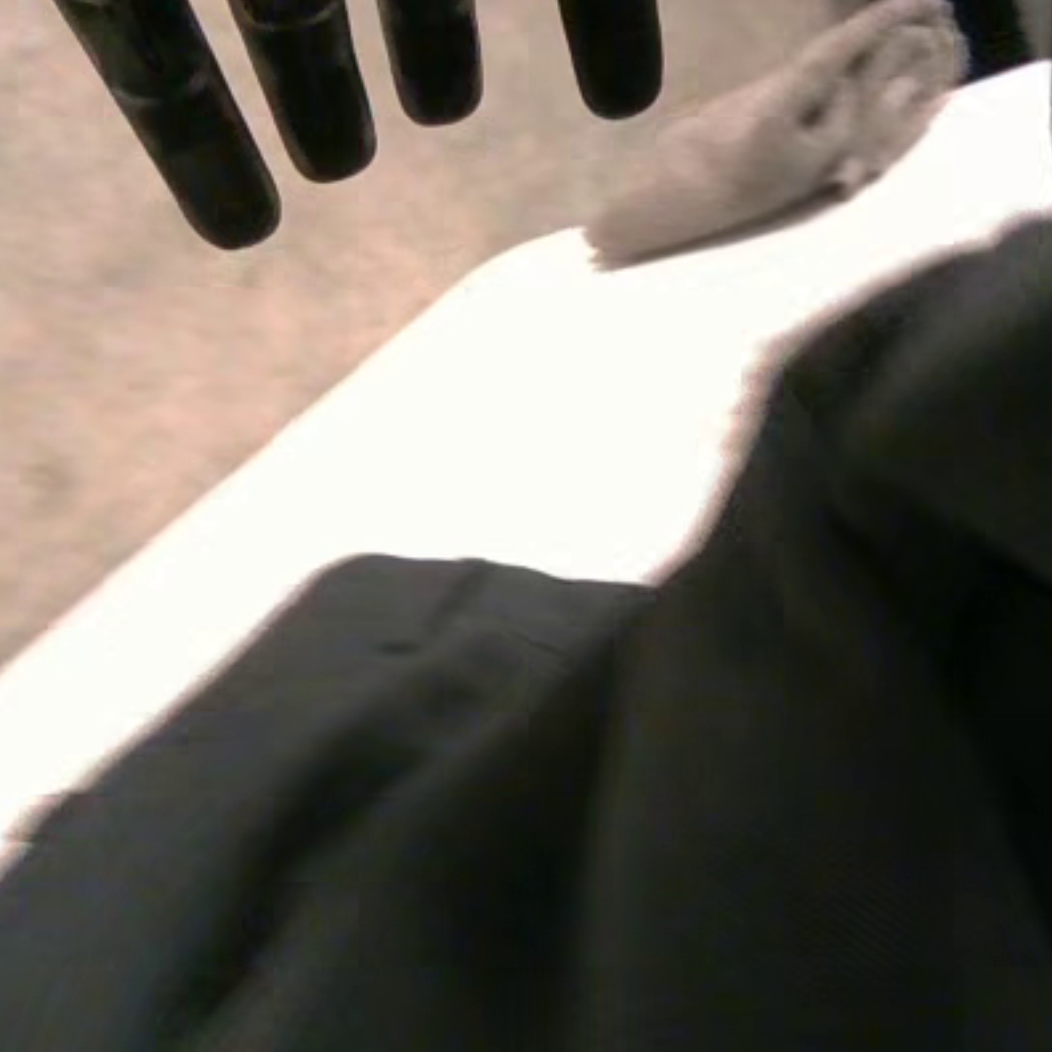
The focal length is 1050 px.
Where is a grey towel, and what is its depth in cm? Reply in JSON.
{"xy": [800, 136], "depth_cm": 56.8}
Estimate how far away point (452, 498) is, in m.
0.492
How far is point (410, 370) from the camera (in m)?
0.748
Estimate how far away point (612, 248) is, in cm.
68.4
